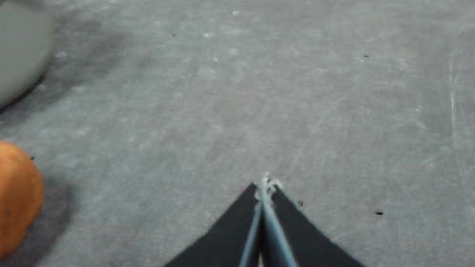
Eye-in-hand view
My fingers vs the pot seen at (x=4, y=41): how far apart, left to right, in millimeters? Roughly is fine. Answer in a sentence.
The lateral offset of the pot seen at (x=4, y=41) from the gripper fingertips is 195 mm to the left.
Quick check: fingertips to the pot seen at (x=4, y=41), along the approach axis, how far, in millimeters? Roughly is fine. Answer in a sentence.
The remaining forward travel before the fingers are even with the pot seen at (x=4, y=41) is 203 mm.
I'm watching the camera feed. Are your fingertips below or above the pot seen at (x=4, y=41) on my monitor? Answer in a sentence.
In the frame, the fingertips are below the pot seen at (x=4, y=41).
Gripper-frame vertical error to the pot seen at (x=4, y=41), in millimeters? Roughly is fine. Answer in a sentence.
Aligning the fingers with the pot seen at (x=4, y=41), as seen in the wrist camera, takes a vertical move of 3 mm up.
